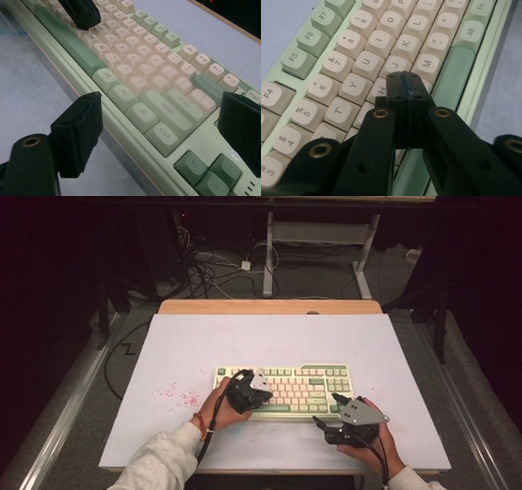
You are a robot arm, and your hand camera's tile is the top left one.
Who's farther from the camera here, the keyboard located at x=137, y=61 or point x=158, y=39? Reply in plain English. Of the keyboard located at x=137, y=61 and point x=158, y=39, the one sitting further away is point x=158, y=39.
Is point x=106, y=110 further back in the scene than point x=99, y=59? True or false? False
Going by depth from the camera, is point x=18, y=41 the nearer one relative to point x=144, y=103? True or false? False
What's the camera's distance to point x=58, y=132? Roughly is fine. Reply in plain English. The distance between the camera and point x=58, y=132 comes out to 7 centimeters.
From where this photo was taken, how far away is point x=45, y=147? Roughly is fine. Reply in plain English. Point x=45, y=147 sits 7 centimeters from the camera.
